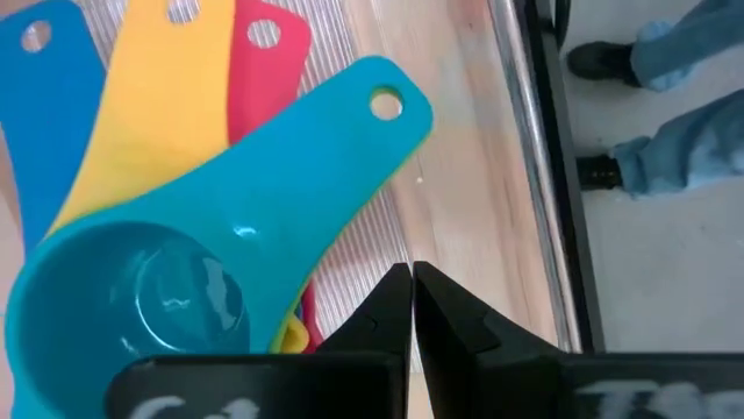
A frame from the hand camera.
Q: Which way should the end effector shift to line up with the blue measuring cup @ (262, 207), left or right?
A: left
